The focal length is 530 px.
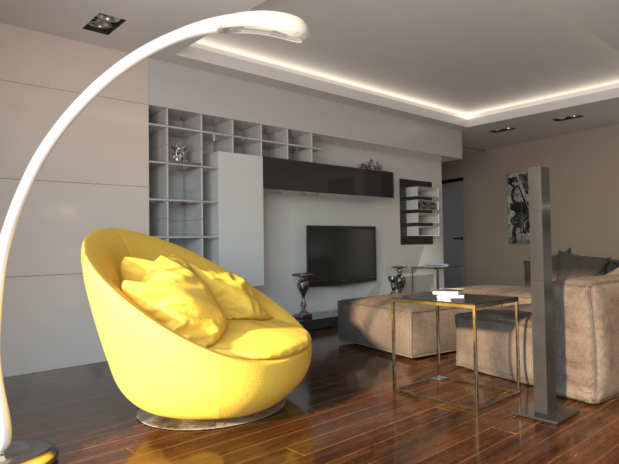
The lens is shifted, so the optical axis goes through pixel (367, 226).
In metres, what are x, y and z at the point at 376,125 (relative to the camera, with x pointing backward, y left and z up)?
(-6.45, -0.10, 1.23)

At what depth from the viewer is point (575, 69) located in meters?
5.61

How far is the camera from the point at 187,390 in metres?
2.28

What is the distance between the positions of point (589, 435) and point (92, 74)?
13.9ft

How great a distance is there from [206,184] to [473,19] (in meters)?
2.83

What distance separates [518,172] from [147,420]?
7262 millimetres

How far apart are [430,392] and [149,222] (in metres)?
3.06

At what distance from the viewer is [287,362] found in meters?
2.63

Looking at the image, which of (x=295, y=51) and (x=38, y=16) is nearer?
(x=38, y=16)

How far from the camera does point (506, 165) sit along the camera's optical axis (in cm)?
897

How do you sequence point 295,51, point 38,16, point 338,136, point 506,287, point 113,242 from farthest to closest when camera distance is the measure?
1. point 338,136
2. point 506,287
3. point 295,51
4. point 38,16
5. point 113,242

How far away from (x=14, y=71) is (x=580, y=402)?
4338 mm

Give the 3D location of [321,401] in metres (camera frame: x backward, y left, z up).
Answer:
(-3.01, 0.27, -0.99)

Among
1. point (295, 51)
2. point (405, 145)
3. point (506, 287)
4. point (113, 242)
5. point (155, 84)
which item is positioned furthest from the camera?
point (405, 145)

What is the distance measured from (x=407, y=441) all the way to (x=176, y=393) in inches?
40.6

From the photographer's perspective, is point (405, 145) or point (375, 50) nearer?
point (375, 50)

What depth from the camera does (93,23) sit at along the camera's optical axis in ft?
12.6

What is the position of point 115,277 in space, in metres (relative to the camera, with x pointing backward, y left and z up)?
(-2.72, 1.30, -0.26)

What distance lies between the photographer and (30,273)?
384 centimetres

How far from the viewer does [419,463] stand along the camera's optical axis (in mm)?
2147

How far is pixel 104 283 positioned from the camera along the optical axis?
230 centimetres

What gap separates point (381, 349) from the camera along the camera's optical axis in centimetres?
429

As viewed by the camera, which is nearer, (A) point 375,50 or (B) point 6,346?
(B) point 6,346
